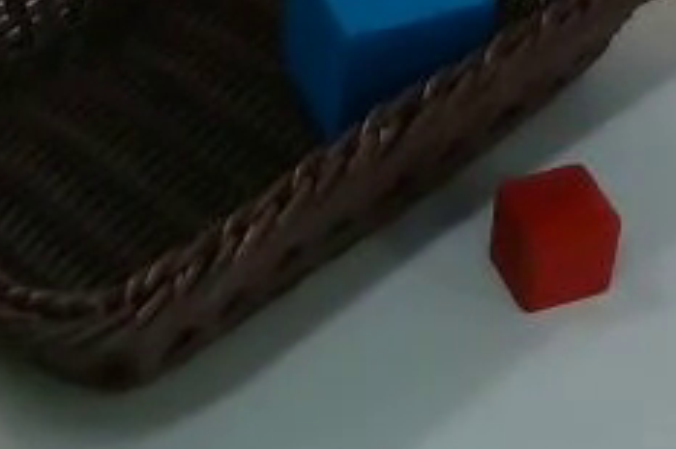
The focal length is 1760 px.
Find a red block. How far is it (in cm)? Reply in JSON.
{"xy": [552, 233], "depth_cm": 51.6}
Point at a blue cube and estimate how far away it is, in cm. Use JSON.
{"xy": [384, 7], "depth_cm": 53.6}
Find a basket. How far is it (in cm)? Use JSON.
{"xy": [117, 351], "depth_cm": 47.5}
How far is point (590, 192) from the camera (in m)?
0.525
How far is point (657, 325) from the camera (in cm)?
52.7
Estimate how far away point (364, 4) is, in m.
0.537
